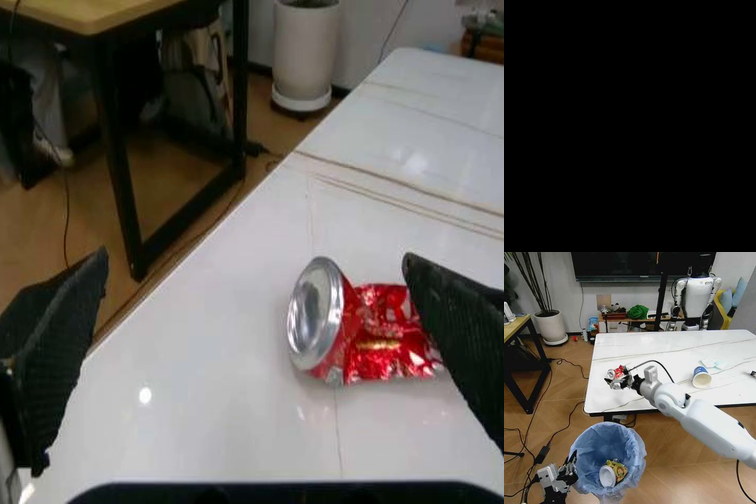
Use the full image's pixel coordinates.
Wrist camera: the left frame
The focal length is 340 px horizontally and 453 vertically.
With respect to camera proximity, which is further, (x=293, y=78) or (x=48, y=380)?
(x=293, y=78)

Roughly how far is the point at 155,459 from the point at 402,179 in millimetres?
321

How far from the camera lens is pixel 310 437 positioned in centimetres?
21.1

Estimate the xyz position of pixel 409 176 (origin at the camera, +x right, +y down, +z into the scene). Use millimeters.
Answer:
(168, -61, 385)

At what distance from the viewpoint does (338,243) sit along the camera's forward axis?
0.32 meters

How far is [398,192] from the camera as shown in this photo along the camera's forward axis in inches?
14.34

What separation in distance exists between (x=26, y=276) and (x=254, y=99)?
164.1 cm

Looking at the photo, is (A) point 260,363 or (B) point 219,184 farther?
(B) point 219,184

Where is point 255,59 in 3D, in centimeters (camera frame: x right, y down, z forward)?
(2.4, -110.3, 263.0)

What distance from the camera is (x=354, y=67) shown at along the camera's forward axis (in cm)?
222.5

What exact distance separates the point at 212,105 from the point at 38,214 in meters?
0.94

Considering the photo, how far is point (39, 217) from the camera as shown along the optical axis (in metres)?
1.53

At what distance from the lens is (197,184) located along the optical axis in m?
1.73

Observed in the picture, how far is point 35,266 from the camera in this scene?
1.34m

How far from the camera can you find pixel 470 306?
9.5 cm

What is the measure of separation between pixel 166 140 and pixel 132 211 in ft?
2.94

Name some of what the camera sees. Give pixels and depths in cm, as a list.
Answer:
- can (358, 330): 22.4 cm

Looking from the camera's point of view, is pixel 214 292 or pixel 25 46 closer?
pixel 214 292
